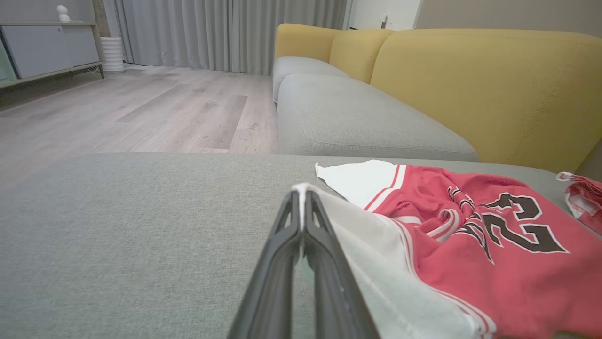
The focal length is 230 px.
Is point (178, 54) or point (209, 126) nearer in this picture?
point (209, 126)

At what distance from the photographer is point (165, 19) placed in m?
2.939

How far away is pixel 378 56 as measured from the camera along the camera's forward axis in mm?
1478

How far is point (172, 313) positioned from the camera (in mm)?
160

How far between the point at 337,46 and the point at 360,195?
2433 millimetres

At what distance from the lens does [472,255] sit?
179 mm

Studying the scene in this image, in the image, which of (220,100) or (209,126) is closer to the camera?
(209,126)

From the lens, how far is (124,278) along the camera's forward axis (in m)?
0.177

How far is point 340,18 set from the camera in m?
3.183

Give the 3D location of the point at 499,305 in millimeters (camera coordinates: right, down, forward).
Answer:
(141, 89, 154)

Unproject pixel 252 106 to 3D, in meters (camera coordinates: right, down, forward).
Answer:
(-0.401, -0.615, 1.931)

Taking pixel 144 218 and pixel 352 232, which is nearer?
pixel 352 232

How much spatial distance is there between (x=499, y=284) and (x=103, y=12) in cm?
364.4

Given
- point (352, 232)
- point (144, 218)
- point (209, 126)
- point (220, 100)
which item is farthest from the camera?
point (220, 100)

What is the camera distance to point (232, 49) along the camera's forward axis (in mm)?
3220

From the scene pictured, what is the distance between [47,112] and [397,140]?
2.074m

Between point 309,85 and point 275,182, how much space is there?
0.871m

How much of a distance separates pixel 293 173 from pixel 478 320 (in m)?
0.262

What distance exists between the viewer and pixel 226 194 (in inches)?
11.03

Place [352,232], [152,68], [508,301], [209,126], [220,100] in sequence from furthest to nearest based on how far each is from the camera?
[152,68] → [220,100] → [209,126] → [508,301] → [352,232]

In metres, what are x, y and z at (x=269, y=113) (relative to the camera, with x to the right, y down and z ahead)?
(-0.248, -0.527, 1.824)

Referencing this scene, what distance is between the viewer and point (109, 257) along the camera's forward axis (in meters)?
0.192

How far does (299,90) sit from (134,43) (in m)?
3.362
